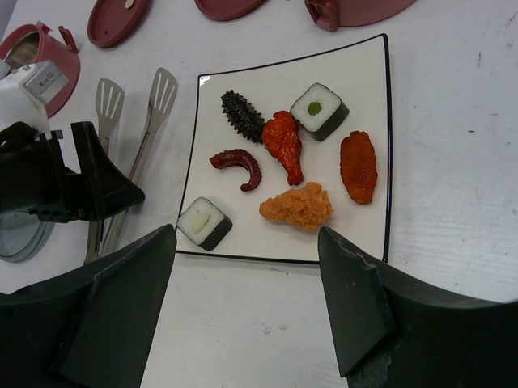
(1) How far to the left or right of where the gripper is pointing is the food? In metres, please. Format: JSON Count right as positive.
Solution: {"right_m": 0.037}
(2) fingertips—the plate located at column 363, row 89 distance? In metres, please. Format: JSON
Solution: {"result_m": 0.233}
(3) how much further forward from the jaw tips to the food
In metres, please. Format: JSON
Solution: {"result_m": 0.080}
